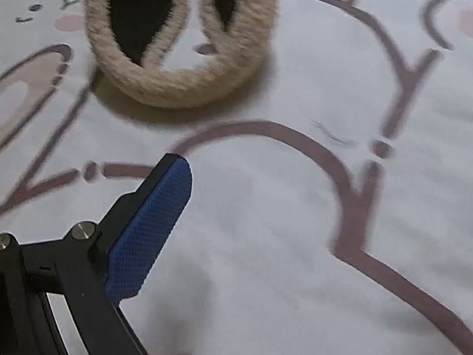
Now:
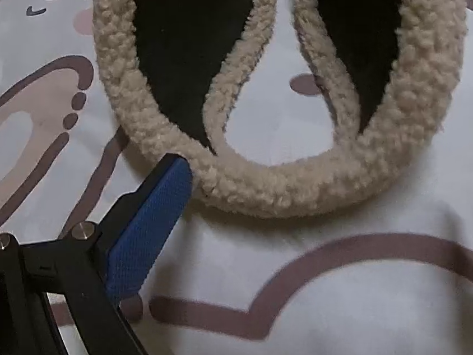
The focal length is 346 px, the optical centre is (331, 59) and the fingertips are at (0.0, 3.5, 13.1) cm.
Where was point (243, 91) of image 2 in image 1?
[166, 55]
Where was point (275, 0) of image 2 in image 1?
[188, 2]
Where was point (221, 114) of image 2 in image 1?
[152, 63]
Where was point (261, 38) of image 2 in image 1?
[179, 24]
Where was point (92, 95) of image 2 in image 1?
[72, 63]
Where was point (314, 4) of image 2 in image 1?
[211, 2]
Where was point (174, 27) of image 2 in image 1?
[127, 13]
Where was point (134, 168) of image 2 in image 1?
[100, 99]
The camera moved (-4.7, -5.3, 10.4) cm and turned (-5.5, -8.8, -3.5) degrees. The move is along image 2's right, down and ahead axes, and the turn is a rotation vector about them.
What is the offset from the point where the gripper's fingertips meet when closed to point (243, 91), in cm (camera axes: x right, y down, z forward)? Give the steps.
Match in image 1: (166, 55)
Lens distortion: large, but it has little effect on this depth
With the camera's turn undone = (166, 55) rotated by (5.5, 8.8, 3.5) degrees = (228, 15)
Parallax in y = 15 - 91 = -76 px
Pixels from centre = 15 - 59 = -44 px
Depth = (focal length · move down - pixels from centre · move ahead) / parallax = (346 · (-5.3) - (-44) · 10.4) / (-76) = (-1833.8 - (-457.6)) / (-76) = -1376.2 / (-76) = 18.1 cm
Right of the camera = (x - centre x) · depth / focal length = (243 - 331) · 18.1 / 346 = -4.6 cm
Down from the camera = (y - centre y) · depth / focal length = (91 - 59) · 18.1 / 346 = 1.7 cm
From the fingertips = (right, down, depth) - fingertips = (-4.6, 1.7, 18.1) - (0.0, 3.5, 13.1) = (-4.6, -1.8, 5.0) cm
Is that point where the fingertips would close? no
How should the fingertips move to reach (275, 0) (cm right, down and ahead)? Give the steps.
Match in image 1: (188, 2)
Lens distortion: too large to triangulate
Depth by eye ≈ 19.9 cm
Right of the camera = (x - centre x) · depth / focal length = (275 - 331) · 19.9 / 346 = -3.2 cm
Down from the camera = (y - centre y) · depth / focal length = (0 - 59) · 19.9 / 346 = -3.4 cm
From the fingertips = (right, down, depth) - fingertips = (-3.2, -3.4, 19.9) - (0.0, 3.5, 13.1) = (-3.2, -6.9, 6.8) cm
Is that point where the fingertips would close? no
